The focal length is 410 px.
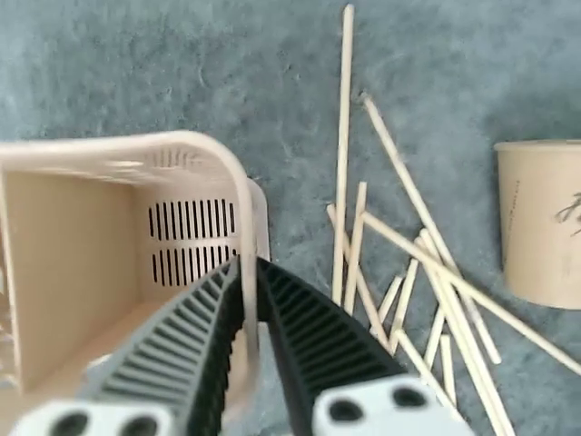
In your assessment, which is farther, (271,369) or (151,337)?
(271,369)

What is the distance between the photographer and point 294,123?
22.6cm

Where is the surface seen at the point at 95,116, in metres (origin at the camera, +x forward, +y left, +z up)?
(0.230, 0.103, 0.054)

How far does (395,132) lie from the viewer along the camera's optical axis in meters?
0.222

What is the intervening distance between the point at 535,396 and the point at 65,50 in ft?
1.086

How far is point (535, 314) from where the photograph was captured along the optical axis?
235 mm

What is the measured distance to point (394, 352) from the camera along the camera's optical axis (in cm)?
23.8

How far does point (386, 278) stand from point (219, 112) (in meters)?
0.132

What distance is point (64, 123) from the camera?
230 mm

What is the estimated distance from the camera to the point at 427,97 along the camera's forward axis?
21.8cm

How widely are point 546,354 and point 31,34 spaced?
13.42 inches

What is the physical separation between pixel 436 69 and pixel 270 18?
9.2 cm

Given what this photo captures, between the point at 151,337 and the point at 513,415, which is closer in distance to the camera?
the point at 151,337

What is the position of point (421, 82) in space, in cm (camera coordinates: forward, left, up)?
(21.8, -7.4, 6.9)

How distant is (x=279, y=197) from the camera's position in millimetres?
233

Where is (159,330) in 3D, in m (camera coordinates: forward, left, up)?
(0.096, 0.028, -0.027)

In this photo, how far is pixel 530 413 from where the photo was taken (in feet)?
0.795

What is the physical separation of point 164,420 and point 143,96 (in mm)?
195

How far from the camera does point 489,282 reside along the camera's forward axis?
23.4 centimetres

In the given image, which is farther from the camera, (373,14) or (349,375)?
(373,14)

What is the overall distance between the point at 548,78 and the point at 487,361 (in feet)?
0.521
